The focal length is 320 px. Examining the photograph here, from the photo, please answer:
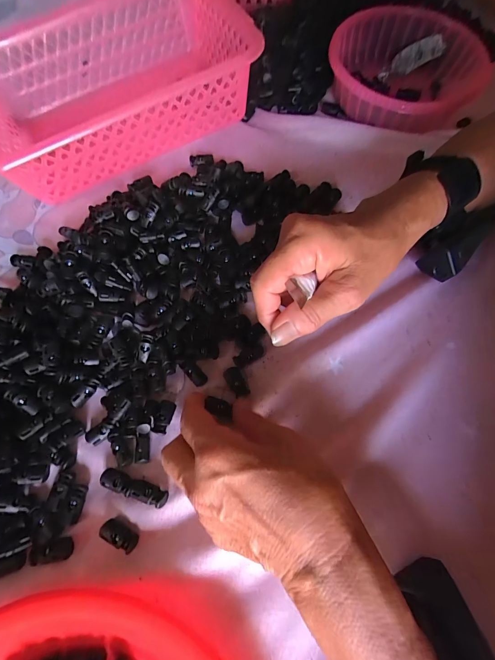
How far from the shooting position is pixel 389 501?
9.04 inches

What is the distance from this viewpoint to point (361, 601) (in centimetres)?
14.2

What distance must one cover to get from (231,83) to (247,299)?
0.728ft

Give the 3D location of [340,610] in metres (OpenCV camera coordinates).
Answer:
(0.044, 0.132, 0.144)

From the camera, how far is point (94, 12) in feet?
1.260

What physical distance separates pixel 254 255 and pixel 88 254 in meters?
0.157

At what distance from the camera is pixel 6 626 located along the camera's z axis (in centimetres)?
19.5

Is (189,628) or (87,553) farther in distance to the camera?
(87,553)

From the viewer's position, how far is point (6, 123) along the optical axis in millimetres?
385

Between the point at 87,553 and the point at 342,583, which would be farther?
the point at 87,553

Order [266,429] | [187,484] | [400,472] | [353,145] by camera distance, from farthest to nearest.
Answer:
1. [353,145]
2. [400,472]
3. [266,429]
4. [187,484]

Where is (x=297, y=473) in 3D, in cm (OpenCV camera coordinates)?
(2.8, 7.9, 17.1)

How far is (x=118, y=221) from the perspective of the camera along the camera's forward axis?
31.7 cm

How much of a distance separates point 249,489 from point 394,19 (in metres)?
0.521

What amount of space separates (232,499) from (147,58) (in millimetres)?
521

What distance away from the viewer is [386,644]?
136 millimetres

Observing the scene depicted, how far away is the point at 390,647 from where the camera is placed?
135 millimetres

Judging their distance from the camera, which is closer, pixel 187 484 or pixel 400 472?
pixel 187 484

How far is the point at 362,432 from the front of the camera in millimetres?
249

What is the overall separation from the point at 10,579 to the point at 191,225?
326 mm

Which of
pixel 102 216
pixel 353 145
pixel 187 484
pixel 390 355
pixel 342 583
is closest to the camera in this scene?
pixel 342 583

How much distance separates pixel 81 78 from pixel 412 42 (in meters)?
0.413

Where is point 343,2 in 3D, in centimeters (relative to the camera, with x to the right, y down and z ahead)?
(11.9, -40.6, 40.1)
